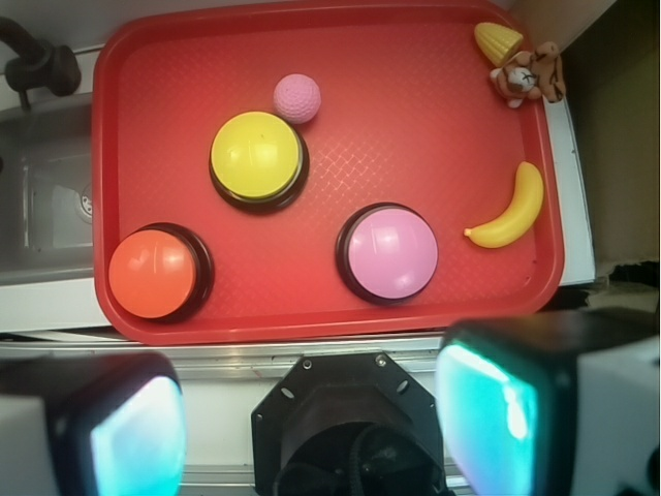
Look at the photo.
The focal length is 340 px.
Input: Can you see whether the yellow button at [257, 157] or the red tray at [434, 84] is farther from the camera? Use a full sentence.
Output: Seen from the camera, of the yellow button at [257, 157] and the red tray at [434, 84] the further one is the red tray.
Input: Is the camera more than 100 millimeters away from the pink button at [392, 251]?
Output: Yep
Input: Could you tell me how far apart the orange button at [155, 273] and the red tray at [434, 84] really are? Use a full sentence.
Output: The distance of the orange button at [155, 273] from the red tray at [434, 84] is about 302 millimeters.
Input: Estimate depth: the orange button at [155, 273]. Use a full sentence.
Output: From the lens, the orange button at [155, 273] is about 275 millimeters away.
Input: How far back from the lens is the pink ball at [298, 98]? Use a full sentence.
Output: The range from the camera to the pink ball at [298, 98] is 279 millimeters.
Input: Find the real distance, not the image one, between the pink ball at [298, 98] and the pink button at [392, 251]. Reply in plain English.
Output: Straight-line distance, the pink ball at [298, 98] to the pink button at [392, 251]: 148 millimeters.
